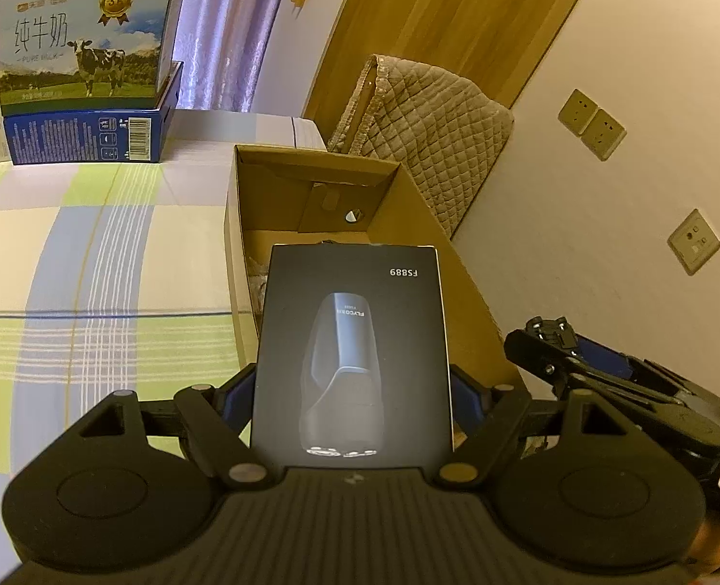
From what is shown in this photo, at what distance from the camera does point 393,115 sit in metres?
0.676

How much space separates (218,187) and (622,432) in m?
0.535

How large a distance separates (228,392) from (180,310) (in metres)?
0.288

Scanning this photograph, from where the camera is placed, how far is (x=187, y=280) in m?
0.383

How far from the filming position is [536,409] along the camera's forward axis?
8.8 centimetres

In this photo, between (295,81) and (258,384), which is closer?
(258,384)

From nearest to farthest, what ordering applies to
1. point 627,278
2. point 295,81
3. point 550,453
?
1. point 550,453
2. point 627,278
3. point 295,81

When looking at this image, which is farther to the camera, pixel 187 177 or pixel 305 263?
pixel 187 177

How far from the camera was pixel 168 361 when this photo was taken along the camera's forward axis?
321 millimetres

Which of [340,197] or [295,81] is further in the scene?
[295,81]

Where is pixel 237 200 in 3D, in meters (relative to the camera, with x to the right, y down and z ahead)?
(-0.109, -0.082, 0.300)

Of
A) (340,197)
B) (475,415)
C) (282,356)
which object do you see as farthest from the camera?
(340,197)

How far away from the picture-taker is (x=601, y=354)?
0.205 metres

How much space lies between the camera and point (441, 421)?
12.9 cm

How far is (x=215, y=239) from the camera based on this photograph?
43.1 centimetres

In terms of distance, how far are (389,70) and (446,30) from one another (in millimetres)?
170

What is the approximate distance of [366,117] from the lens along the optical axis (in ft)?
2.177

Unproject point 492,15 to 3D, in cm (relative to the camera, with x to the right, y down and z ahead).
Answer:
(28.9, -58.9, 56.4)

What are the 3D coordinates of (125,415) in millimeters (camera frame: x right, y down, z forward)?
(-58, 31, 72)

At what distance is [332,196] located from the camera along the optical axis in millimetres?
450

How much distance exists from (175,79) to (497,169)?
782 mm

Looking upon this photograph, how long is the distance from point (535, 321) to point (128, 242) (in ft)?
1.434

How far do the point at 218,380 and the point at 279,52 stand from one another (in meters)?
1.029
